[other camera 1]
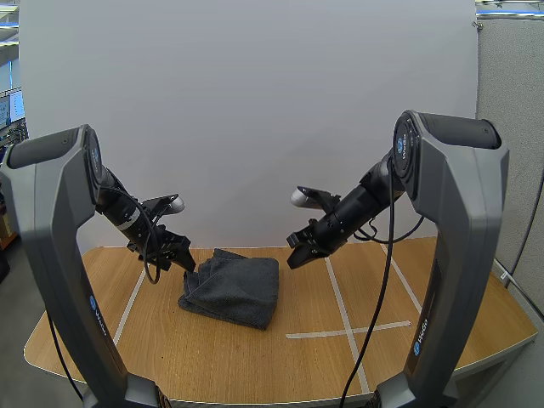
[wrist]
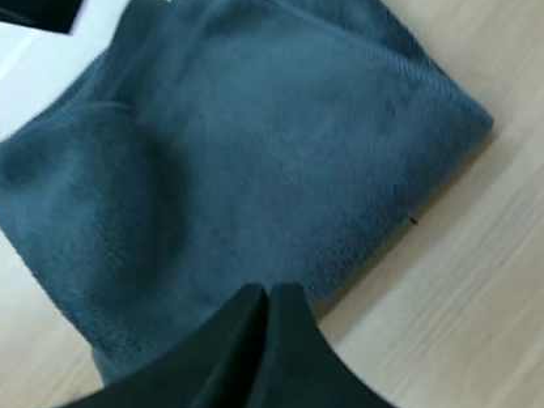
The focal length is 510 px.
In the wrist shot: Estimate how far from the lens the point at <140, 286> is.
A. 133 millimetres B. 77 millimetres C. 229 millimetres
C

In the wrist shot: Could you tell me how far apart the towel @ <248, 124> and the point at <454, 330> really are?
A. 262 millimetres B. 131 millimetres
B

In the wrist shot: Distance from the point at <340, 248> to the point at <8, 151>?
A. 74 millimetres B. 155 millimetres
B

